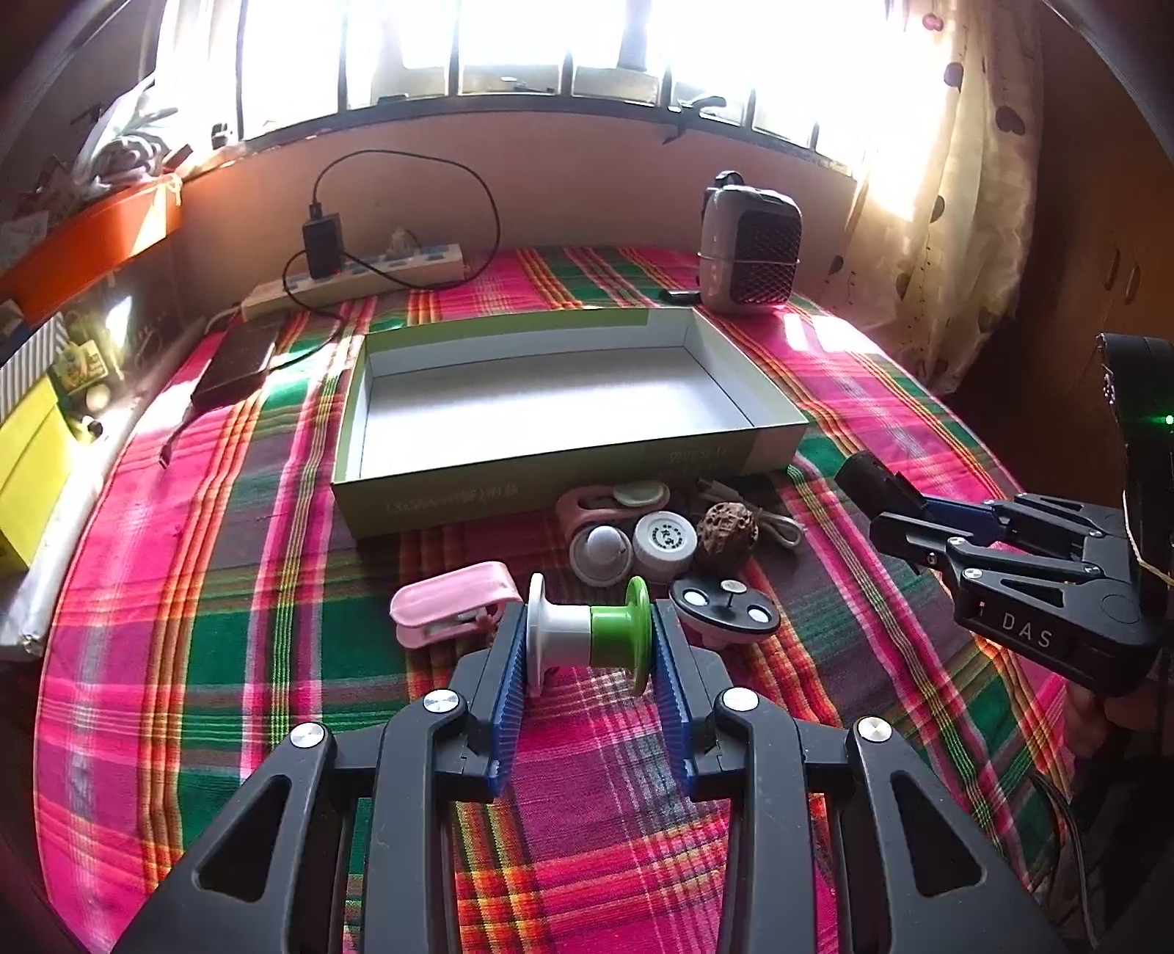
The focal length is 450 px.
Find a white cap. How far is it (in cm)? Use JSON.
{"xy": [666, 538], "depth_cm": 18.5}
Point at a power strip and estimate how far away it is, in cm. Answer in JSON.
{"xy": [438, 263], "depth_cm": 40.6}
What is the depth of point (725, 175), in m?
0.359
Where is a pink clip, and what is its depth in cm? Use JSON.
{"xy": [454, 604], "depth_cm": 15.1}
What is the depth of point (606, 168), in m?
0.480
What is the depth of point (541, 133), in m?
0.425
